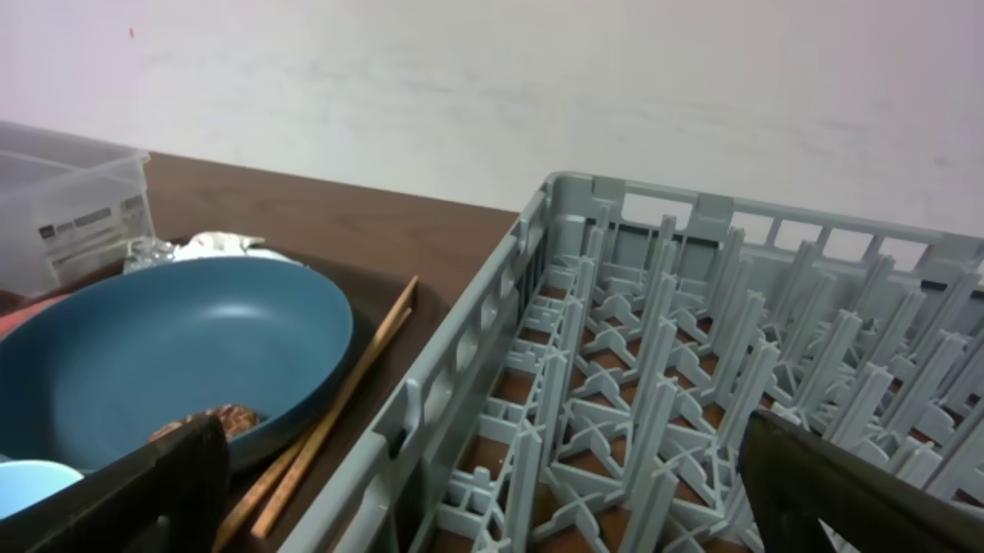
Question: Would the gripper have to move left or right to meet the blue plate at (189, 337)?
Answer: left

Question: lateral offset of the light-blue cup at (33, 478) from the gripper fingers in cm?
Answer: left by 16.5 centimeters

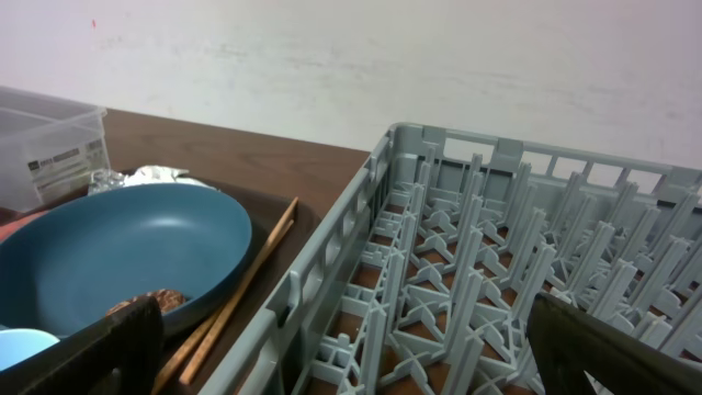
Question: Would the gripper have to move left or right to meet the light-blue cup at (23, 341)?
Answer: left

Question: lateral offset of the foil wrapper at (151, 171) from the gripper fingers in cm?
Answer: left by 25.0 centimeters

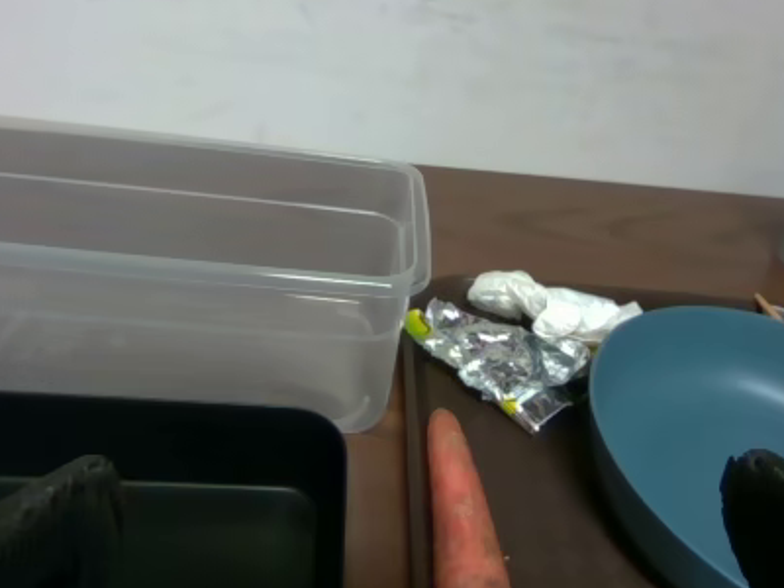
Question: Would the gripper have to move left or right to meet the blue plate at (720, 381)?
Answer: right

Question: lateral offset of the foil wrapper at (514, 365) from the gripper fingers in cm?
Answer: right by 4.8 centimeters

